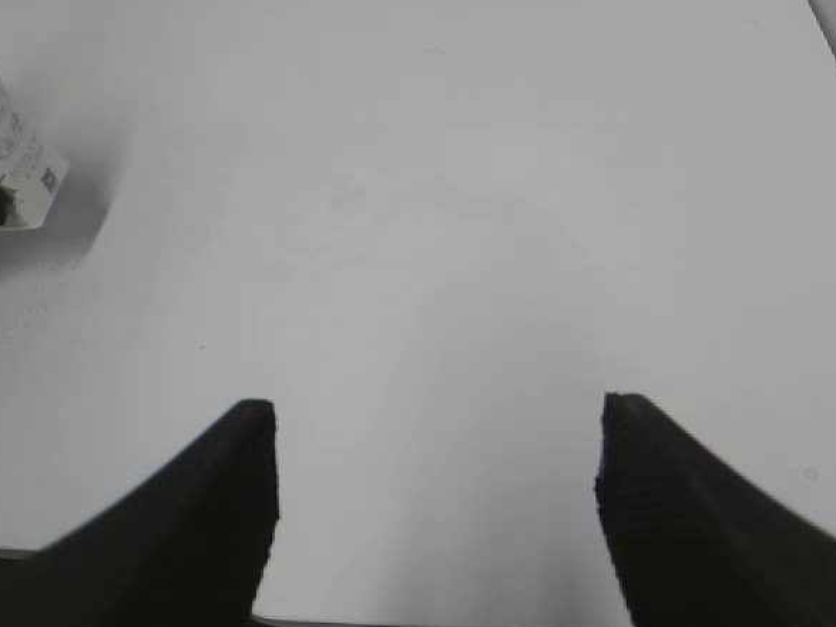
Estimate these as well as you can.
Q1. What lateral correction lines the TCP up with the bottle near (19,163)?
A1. 21.6 cm left.

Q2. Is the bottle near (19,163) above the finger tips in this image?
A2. Yes.

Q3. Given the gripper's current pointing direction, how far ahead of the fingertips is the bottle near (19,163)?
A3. 27.1 cm.

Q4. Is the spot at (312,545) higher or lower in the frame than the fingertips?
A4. Lower.

